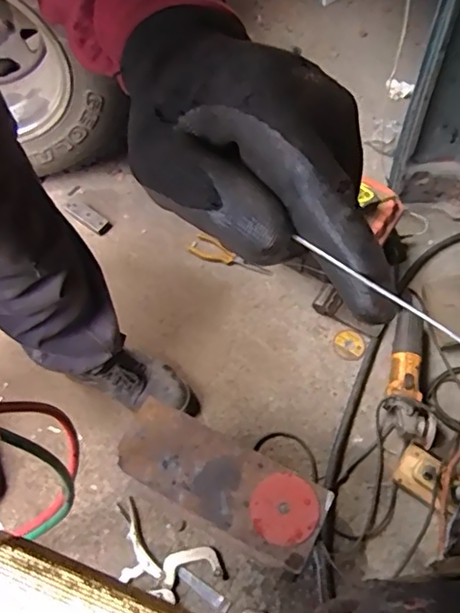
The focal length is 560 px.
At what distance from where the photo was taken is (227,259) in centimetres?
131.9

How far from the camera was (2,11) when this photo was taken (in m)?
1.157

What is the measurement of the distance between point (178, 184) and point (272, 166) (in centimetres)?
3.6

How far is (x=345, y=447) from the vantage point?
1.131 meters

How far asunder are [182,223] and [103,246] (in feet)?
0.638

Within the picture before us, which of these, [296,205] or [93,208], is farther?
[93,208]

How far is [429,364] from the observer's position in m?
1.197

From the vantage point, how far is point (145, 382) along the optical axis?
109.5 centimetres

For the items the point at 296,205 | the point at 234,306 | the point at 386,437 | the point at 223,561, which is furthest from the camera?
the point at 234,306

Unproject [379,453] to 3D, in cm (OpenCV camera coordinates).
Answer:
(30.1, 29.6, 113.0)

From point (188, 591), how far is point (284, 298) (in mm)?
620

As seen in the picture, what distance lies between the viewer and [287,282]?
4.223 ft

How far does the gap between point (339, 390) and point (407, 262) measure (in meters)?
0.382

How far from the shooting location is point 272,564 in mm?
1013

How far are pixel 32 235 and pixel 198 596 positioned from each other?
708 mm

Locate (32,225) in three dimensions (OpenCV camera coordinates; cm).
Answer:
(-24.5, -10.1, 69.6)

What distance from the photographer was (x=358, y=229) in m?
0.189

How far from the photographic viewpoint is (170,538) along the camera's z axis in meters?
1.051

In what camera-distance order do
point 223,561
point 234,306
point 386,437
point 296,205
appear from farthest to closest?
point 234,306 → point 386,437 → point 223,561 → point 296,205

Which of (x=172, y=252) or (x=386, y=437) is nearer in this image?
(x=386, y=437)

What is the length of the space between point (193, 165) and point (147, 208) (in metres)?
1.202

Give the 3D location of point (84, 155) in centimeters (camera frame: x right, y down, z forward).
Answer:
(-34.0, -35.2, 130.4)

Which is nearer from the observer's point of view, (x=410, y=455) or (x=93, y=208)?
(x=410, y=455)
